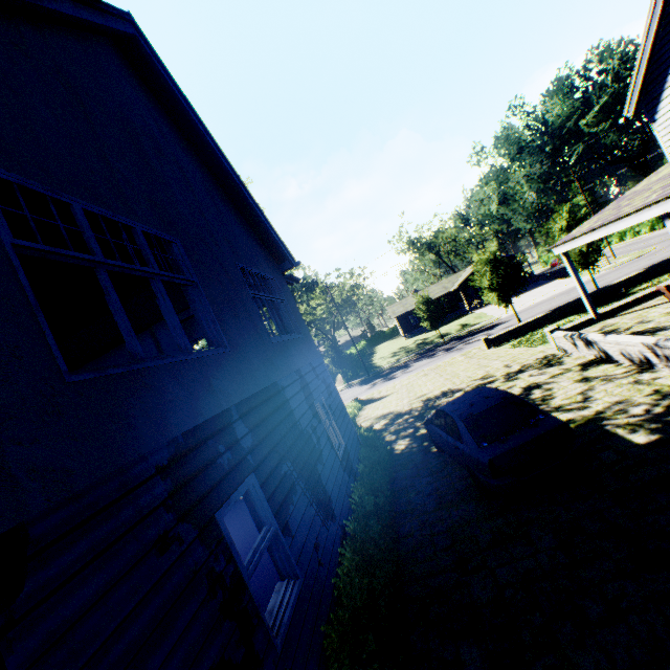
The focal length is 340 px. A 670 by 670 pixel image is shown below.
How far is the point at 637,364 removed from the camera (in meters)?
9.38

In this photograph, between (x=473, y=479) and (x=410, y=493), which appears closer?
(x=473, y=479)

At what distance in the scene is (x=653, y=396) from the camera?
7.61 meters

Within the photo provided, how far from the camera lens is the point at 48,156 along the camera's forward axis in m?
3.65

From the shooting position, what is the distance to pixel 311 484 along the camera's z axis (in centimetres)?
618

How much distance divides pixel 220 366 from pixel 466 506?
18.7 ft

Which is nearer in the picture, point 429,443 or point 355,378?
point 429,443

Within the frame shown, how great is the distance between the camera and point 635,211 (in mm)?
8945

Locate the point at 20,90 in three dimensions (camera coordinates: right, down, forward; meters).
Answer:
(-3.47, -2.70, 3.70)

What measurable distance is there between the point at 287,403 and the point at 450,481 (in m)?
4.49

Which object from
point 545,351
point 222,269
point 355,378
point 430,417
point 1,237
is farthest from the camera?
point 355,378

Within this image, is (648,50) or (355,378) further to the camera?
(355,378)

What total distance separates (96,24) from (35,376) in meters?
5.96

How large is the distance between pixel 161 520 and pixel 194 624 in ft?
2.85

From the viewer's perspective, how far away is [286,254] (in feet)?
36.9

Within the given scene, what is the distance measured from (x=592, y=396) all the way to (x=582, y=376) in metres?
1.71

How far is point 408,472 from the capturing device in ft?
31.1

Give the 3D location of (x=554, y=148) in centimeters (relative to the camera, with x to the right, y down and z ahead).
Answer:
(5135, -4375, 7844)

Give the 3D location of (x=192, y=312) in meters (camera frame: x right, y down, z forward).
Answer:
(-5.23, -0.82, 12.25)

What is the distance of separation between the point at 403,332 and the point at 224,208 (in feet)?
162

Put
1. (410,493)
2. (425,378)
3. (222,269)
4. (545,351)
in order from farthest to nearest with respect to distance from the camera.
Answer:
(425,378)
(545,351)
(410,493)
(222,269)

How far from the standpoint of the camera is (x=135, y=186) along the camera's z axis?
16.6ft

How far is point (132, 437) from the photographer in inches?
120
